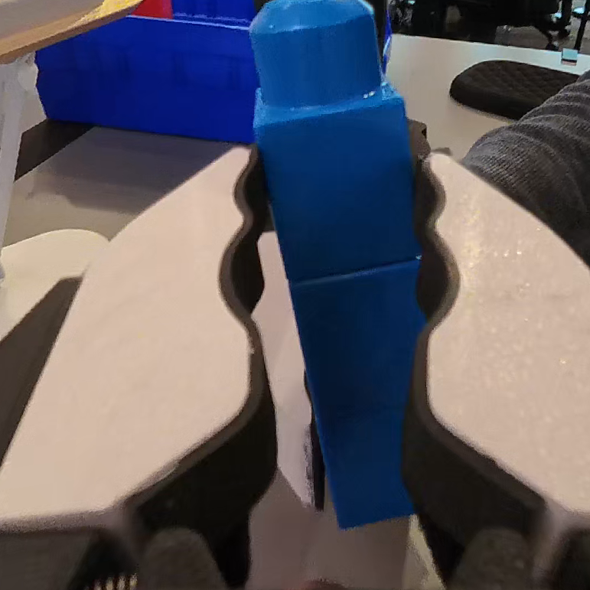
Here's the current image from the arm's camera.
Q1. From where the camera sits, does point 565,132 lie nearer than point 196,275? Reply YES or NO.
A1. NO.

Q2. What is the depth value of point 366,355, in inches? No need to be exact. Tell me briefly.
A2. 6 inches from the camera.

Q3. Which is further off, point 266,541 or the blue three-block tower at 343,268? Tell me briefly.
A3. The more distant is point 266,541.

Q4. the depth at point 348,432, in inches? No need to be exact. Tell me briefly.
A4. 6 inches or so.

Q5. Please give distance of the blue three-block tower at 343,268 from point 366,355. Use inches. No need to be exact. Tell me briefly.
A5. roughly 1 inch

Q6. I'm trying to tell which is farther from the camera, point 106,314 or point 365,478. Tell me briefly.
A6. It would be point 365,478.

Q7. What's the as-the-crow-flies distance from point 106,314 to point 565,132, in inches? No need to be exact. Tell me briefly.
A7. Around 14 inches.

